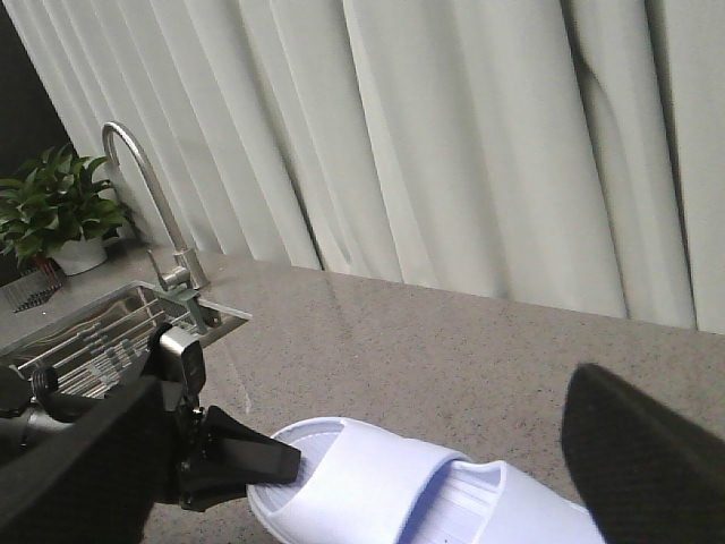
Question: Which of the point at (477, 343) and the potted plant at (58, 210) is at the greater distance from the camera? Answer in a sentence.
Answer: Between the potted plant at (58, 210) and the point at (477, 343), the one that lies farther from the camera is the potted plant at (58, 210).

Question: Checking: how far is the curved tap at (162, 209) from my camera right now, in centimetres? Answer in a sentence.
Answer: The distance from the camera to the curved tap at (162, 209) is 113.7 cm.

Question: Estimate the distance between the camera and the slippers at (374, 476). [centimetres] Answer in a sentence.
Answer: Measured from the camera, the slippers at (374, 476) are 32.0 cm away.

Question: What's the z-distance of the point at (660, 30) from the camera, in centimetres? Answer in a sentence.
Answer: The point at (660, 30) is at a depth of 51.5 cm.

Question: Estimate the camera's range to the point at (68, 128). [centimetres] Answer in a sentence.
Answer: The point at (68, 128) is at a depth of 182.7 cm.

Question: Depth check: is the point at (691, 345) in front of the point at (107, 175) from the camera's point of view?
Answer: yes

